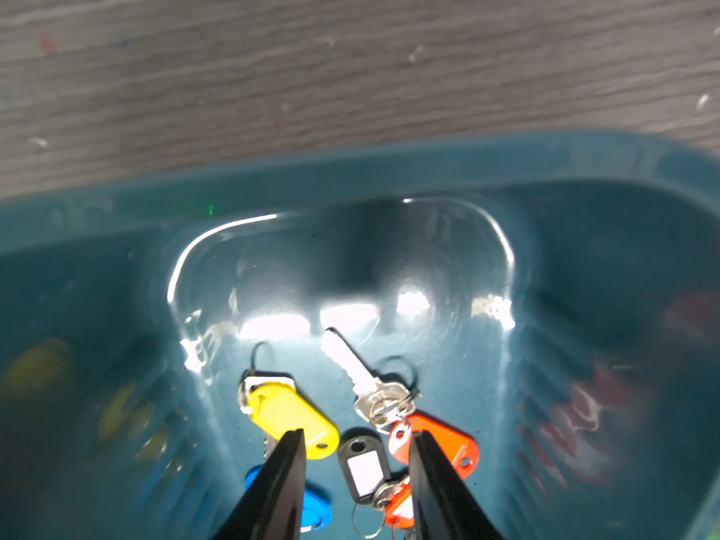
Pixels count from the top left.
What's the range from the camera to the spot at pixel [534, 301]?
Estimated at 0.115 m.
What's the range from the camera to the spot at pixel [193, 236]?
Estimated at 0.106 m.
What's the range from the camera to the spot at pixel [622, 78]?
Estimated at 0.089 m.
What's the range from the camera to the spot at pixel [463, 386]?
Estimated at 0.132 m.
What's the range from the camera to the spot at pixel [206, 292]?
Estimated at 0.114 m.
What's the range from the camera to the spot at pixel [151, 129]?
Estimated at 0.095 m.
